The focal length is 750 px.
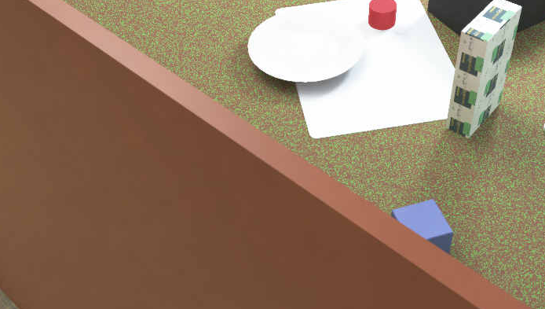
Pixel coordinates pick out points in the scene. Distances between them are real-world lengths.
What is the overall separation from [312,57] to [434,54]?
0.19m

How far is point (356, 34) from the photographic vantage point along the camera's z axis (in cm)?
120.3

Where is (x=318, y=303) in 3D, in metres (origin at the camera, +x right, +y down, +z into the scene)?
(0.036, 0.118, 0.593)

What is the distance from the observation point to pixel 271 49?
1.21 meters

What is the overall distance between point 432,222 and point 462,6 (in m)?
0.44

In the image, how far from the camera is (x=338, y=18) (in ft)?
4.05

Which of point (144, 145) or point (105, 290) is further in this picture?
point (105, 290)

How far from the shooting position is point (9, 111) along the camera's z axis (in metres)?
0.94

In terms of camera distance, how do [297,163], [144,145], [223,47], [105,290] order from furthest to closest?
[223,47]
[105,290]
[144,145]
[297,163]

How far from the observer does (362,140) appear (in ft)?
3.51

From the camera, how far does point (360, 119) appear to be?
1.10 meters

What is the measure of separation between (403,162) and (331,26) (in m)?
0.31

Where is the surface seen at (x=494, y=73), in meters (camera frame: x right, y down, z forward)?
(0.298, -0.109, 1.018)

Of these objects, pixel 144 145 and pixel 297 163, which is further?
pixel 144 145

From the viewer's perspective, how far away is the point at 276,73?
1.15 m

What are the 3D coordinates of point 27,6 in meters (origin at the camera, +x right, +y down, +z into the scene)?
(-0.223, -0.135, 0.688)

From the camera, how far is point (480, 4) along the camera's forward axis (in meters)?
1.14

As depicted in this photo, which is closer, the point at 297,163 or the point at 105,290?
the point at 297,163

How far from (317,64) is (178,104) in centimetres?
63.2

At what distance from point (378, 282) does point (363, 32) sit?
790mm

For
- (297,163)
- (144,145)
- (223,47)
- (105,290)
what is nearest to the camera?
(297,163)

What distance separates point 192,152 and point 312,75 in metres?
0.58

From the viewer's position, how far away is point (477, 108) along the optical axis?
40.44 inches
